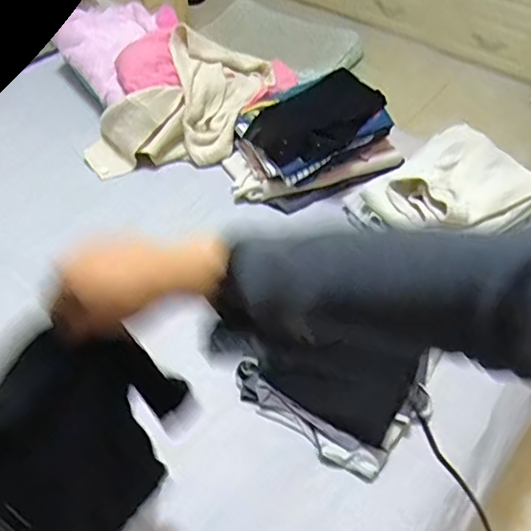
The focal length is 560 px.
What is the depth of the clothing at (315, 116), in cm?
125.3
